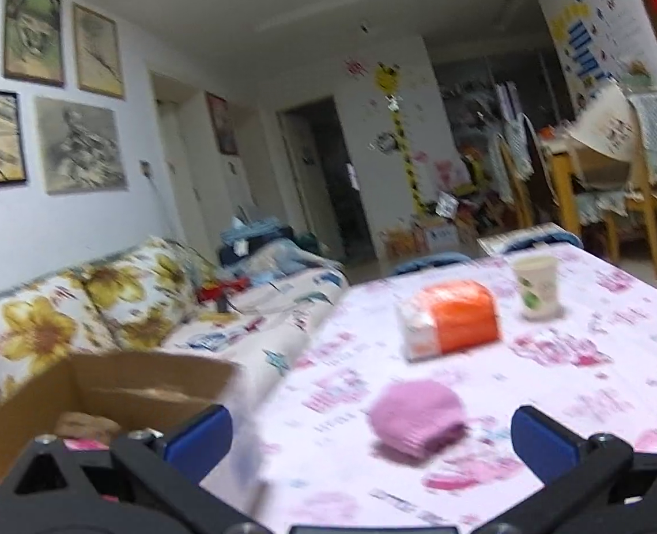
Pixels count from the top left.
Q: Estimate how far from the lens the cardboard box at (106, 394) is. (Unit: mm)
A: 352 mm
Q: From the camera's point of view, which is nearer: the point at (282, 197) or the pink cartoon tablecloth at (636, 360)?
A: the pink cartoon tablecloth at (636, 360)
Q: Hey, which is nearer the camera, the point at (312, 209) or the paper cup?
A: the paper cup
